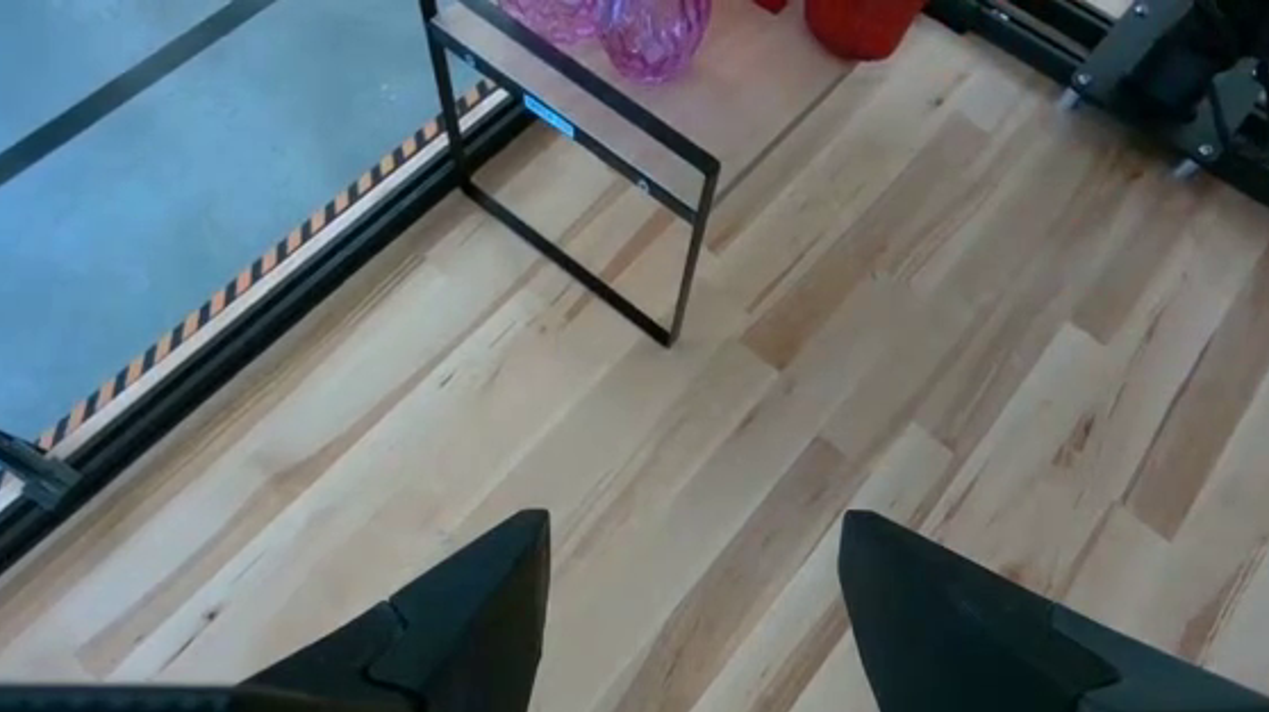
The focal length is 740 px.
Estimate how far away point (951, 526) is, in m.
0.475
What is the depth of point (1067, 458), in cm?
49.6
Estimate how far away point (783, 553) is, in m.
0.464
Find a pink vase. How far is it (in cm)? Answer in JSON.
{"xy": [662, 48], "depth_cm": 38.5}
